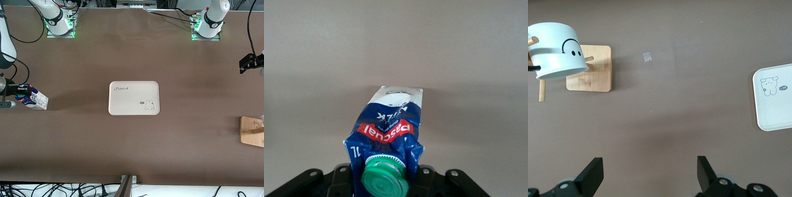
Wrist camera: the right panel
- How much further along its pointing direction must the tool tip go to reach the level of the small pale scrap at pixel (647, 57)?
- 0.405 meters
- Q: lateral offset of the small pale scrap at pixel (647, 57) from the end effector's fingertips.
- Left: 0.038 meters
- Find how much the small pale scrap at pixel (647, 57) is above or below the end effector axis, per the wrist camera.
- Up: 0.176 meters
